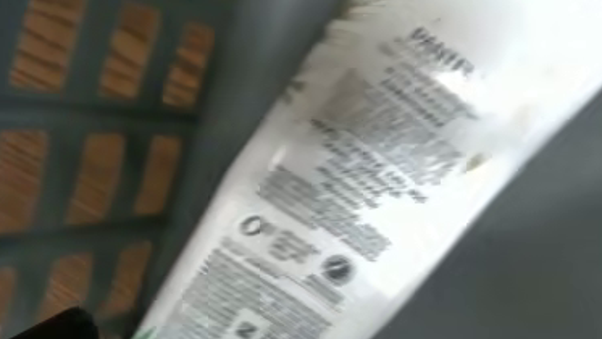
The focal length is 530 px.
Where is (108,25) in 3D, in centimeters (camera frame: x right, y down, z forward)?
(-5.0, -3.8, 14.2)

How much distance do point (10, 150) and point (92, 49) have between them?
0.104 feet

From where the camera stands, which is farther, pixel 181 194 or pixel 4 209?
pixel 181 194

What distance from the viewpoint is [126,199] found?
0.170 m

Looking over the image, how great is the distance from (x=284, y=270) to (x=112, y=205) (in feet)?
0.188

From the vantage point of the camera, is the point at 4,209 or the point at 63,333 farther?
the point at 4,209

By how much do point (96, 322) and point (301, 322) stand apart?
73 mm

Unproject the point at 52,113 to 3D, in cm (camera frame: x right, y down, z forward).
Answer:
(-6.1, -1.4, 13.8)

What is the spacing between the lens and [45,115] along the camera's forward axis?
0.449 ft

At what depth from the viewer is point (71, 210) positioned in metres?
0.154

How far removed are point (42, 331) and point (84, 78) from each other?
74 mm

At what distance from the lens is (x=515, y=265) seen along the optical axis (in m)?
0.155

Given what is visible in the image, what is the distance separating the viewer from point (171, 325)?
0.159 meters

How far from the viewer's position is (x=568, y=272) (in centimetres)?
14.9

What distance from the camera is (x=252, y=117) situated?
0.189 metres

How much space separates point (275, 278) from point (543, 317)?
82mm

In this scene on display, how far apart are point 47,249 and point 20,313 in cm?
1.9

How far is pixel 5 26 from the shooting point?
120 mm

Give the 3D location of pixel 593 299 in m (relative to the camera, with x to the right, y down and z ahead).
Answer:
(0.086, 0.039, 0.147)

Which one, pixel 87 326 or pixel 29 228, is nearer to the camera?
pixel 87 326

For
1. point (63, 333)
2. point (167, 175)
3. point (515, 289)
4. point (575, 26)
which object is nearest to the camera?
point (63, 333)

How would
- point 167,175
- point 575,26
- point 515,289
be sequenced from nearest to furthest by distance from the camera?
point 575,26 < point 515,289 < point 167,175

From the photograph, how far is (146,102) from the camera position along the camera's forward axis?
0.163 meters
